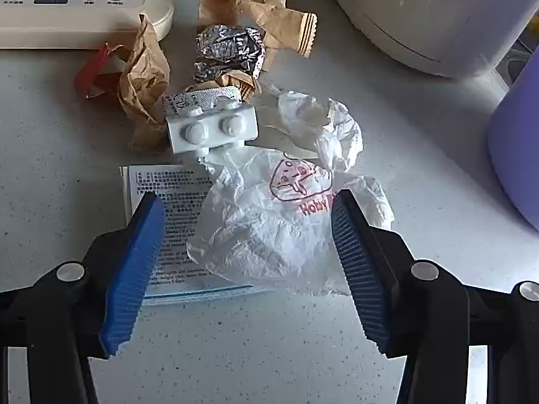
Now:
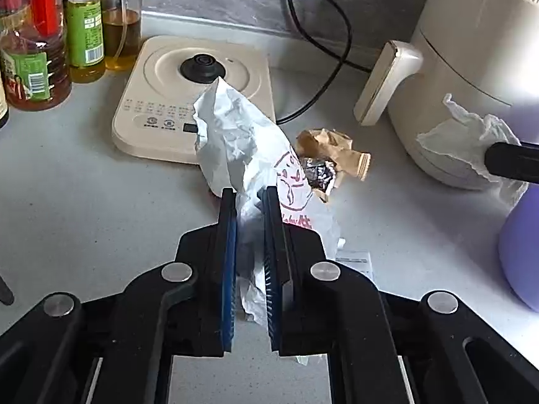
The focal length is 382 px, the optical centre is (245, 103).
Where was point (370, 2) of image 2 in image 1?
out of view
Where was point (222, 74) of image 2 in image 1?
out of view
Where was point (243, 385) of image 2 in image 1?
out of view
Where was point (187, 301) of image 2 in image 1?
on the gripper
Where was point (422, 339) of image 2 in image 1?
on the gripper
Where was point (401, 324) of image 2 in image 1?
on the gripper
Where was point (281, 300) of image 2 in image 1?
on the gripper
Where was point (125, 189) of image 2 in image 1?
out of view
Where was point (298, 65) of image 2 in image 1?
out of view
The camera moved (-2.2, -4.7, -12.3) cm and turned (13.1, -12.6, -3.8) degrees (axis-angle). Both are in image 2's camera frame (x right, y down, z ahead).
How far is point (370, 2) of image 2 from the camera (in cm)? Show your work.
Same point in image 1: out of view, so can't triangulate
Estimated depth ≈ 51.5 cm
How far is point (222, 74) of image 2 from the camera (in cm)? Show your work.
Same point in image 1: out of view, so can't triangulate
Estimated depth ≈ 46.5 cm
